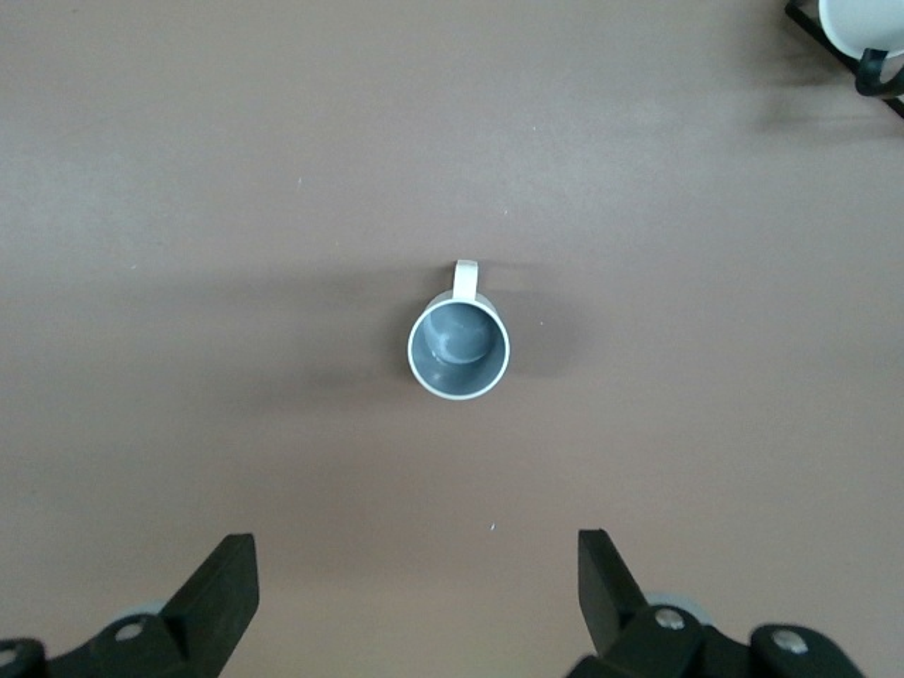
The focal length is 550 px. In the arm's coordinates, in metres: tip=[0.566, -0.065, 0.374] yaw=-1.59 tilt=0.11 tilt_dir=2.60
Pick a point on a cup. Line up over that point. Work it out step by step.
Cup: pixel (459, 349)
Spot straight below the gripper: (461, 322)
Gap right in the image ≈ -0.001 m
Gap up in the image ≈ -0.027 m
Image right, in the arm's axes = (cos(yaw), sin(yaw)) = (cos(-1.59), sin(-1.59)) = (-0.019, -1.000)
Image up, in the arm's axes = (-sin(yaw), cos(yaw)) = (1.000, -0.019)
Move = gap right × image right + gap up × image up = -0.001 × (-0.019, -1.000) + (-0.027) × (1.000, -0.019) = (-0.027, 0.002) m
New position = tip + move = (0.566, -0.065) + (-0.027, 0.002) = (0.539, -0.063) m
Distance to move = √((-0.027)² + 0.002²) = 0.027 m
Lined up before moving (within 0.02 m)? 0.027 ≥ 0.02, so no
